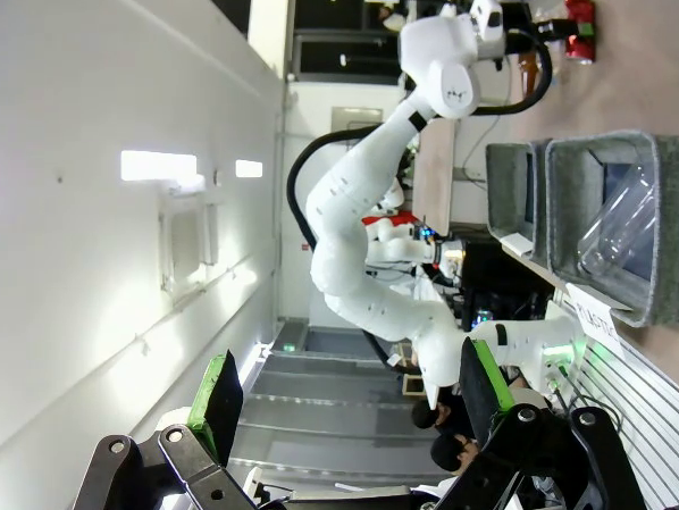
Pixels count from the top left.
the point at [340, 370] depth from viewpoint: 484.0 centimeters.
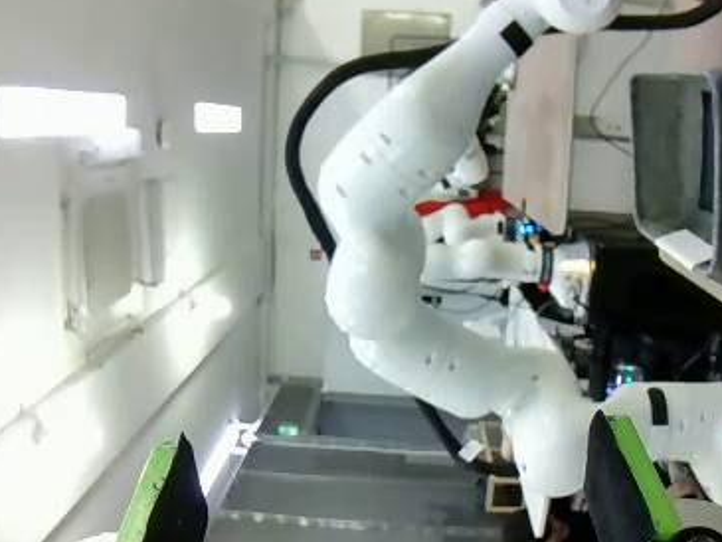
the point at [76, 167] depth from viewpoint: 269.6 centimeters.
